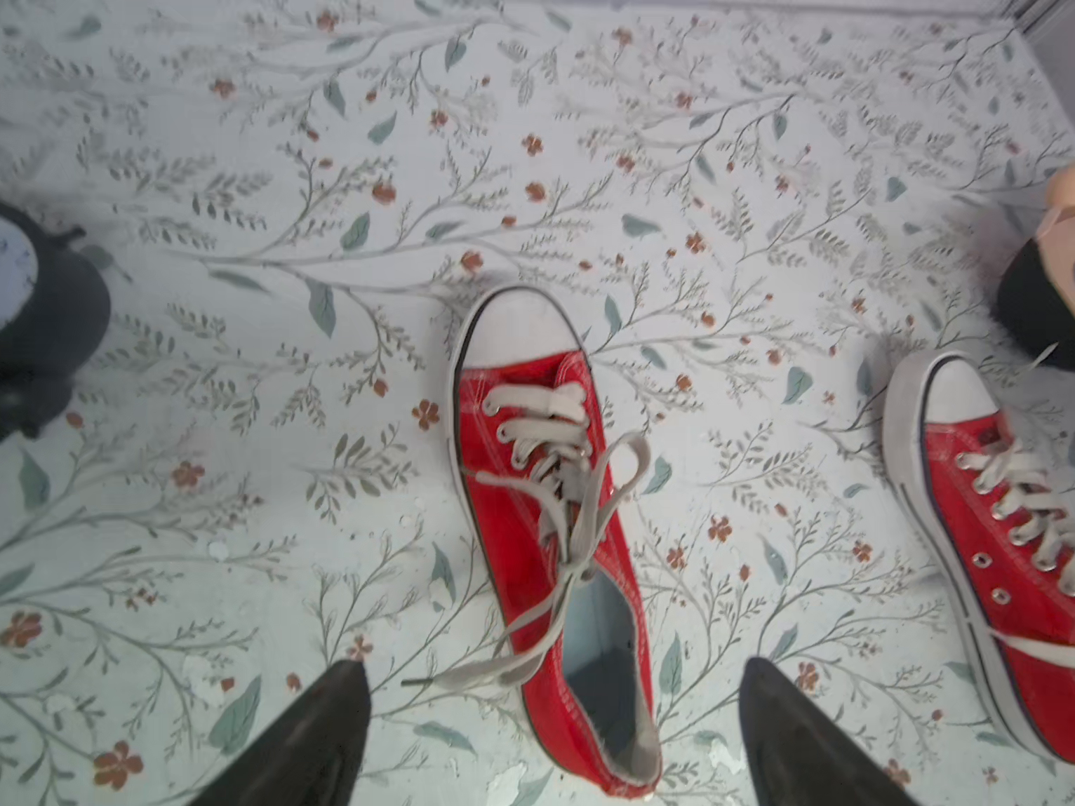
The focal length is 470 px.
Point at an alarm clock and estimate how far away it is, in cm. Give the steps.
Position in the image: (14, 293)
Endpoints: (16, 210), (16, 431)
Size in pixels = 431 - 210 = 221 px
Actual size ≈ 11.1 cm
Distance from the camera = focal length × actual size / size in pixels = 470 × 11.1 / 221 = 23.6 cm
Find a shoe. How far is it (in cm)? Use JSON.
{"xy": [1062, 659], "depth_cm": 26.5}
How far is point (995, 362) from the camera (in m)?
0.376
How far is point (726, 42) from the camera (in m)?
0.418
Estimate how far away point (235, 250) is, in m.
0.282
